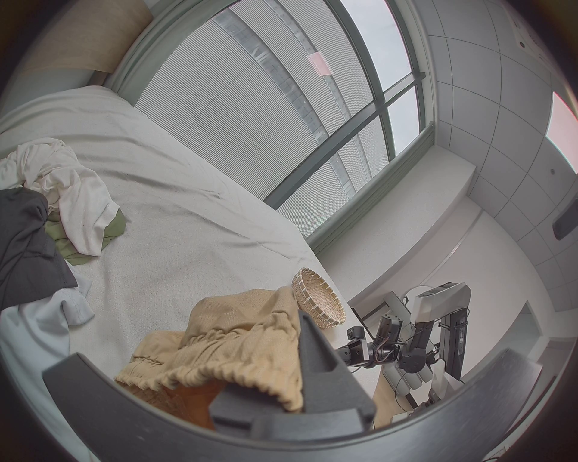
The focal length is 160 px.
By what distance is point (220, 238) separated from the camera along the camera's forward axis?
1.519 ft

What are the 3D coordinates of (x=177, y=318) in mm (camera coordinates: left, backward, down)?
(187, -205, 146)

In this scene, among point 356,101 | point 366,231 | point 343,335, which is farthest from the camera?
point 366,231

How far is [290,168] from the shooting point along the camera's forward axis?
1411 mm

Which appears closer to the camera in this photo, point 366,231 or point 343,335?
point 343,335

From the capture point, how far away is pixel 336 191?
1.70 metres

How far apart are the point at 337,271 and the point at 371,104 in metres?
1.98

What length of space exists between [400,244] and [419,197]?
723 mm

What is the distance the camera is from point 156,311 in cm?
18.4

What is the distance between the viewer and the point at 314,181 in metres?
1.49

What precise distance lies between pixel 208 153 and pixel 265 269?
3.230 feet

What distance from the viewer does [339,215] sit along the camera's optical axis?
180.7cm

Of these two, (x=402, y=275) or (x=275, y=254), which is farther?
(x=402, y=275)

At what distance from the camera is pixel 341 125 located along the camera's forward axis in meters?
1.30

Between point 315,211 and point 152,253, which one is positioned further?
point 315,211

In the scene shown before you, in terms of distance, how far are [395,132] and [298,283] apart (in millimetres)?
2096

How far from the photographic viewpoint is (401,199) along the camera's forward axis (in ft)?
5.88

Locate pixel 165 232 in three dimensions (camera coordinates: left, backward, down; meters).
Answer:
(0.285, -0.303, 0.003)

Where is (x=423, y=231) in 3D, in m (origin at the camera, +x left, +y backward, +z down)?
(-1.629, -1.511, 0.005)

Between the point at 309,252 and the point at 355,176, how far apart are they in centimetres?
109.3

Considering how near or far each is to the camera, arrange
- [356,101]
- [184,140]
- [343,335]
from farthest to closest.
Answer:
[356,101], [184,140], [343,335]

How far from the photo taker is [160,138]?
553mm

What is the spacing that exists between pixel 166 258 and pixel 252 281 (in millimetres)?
243
